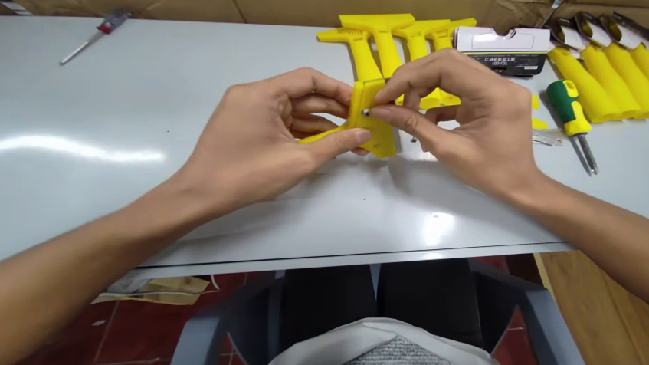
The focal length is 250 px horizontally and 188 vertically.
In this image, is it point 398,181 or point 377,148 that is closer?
point 377,148

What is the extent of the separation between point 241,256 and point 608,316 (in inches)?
47.73

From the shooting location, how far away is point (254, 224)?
0.776ft

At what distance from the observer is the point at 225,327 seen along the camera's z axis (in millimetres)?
458

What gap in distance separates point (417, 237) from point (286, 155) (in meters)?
0.152

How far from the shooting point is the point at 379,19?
27.6cm

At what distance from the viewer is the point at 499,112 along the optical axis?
0.105m

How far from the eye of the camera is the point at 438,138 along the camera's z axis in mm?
137

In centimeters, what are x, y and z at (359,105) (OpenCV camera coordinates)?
(2.3, -6.8, 15.5)

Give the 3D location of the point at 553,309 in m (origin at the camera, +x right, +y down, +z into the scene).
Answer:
(0.360, 0.270, 0.334)

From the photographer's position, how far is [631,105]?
0.627ft

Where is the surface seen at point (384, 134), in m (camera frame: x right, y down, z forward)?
(0.050, -0.053, 0.193)

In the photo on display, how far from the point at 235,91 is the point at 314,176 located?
0.126 metres

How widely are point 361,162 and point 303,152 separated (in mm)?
106

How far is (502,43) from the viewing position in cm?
23.5

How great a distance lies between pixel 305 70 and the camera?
152mm

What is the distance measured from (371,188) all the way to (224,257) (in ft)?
0.466

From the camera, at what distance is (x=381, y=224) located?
22.2 cm

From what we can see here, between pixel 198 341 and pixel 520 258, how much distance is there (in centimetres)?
113.6
